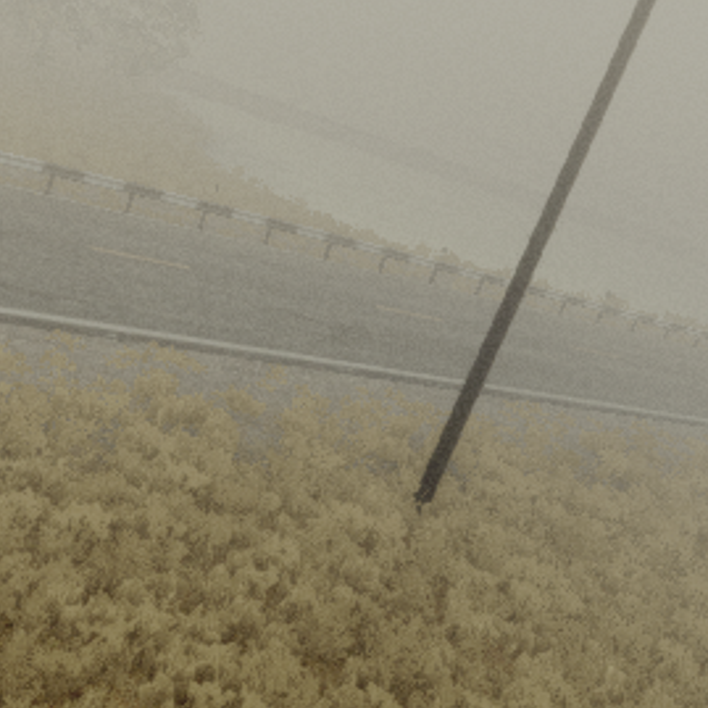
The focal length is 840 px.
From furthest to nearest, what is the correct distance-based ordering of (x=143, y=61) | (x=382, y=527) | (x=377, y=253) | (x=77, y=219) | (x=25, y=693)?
1. (x=143, y=61)
2. (x=377, y=253)
3. (x=77, y=219)
4. (x=382, y=527)
5. (x=25, y=693)

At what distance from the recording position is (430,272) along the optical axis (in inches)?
1167

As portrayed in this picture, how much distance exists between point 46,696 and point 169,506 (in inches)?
124

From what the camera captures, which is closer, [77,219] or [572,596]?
[572,596]

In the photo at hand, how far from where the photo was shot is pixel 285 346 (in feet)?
58.0

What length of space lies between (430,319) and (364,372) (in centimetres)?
534

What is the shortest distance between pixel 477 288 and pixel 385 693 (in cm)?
2025

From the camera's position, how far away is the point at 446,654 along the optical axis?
10869mm

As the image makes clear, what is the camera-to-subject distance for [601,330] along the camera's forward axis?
99.6 feet

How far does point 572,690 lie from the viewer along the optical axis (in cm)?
1085

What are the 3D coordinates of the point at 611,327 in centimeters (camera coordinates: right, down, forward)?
(997, -116, 3177)

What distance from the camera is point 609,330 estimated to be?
3098 centimetres

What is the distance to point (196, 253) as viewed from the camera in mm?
20732

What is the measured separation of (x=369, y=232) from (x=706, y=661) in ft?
65.0

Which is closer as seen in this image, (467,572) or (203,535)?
(203,535)

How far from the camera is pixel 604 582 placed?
1417cm

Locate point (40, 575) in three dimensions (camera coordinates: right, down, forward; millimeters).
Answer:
(-3278, 2245, 9738)

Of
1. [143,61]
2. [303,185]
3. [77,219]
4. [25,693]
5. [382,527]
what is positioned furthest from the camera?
[303,185]

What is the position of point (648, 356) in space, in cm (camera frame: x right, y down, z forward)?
(1036, -5, 2897)

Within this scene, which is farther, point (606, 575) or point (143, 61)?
point (143, 61)

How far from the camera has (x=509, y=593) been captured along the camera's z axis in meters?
12.4

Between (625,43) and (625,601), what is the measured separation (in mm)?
8564
